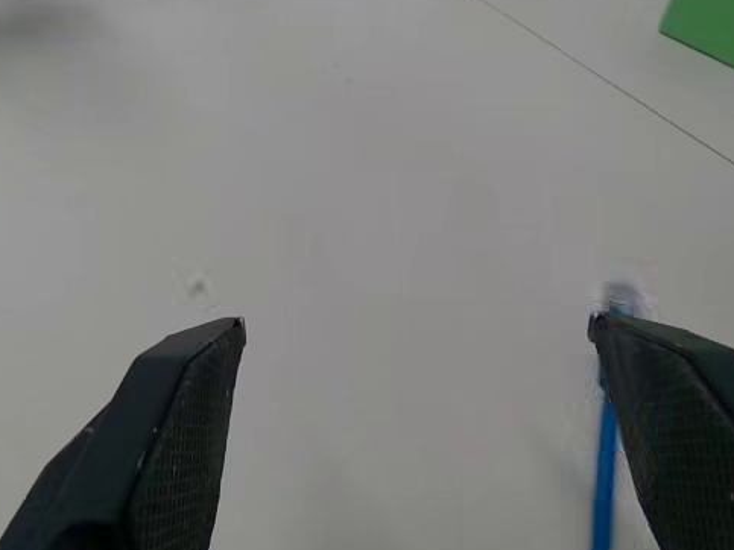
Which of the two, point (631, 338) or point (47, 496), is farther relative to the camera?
point (631, 338)

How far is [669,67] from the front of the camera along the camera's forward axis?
0.312m

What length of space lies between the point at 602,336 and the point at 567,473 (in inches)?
3.22

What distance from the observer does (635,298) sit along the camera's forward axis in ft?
0.706

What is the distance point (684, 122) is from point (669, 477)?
0.838 ft

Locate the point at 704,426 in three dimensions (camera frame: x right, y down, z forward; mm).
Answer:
(39, 18, 70)

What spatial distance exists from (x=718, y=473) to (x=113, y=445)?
67 millimetres

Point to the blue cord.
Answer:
(604, 464)

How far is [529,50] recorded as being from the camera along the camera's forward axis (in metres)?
0.318

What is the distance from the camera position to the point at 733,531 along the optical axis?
0.065 metres

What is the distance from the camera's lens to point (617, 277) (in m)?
0.222

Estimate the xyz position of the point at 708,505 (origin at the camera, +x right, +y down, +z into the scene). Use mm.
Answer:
(39, 27, 69)

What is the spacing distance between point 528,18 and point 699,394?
313mm

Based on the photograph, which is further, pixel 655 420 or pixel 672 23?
pixel 672 23

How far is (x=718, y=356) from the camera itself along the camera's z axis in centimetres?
7.7

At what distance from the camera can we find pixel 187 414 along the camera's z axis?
0.236 feet

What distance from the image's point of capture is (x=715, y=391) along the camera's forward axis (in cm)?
7.0

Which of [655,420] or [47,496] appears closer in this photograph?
[47,496]
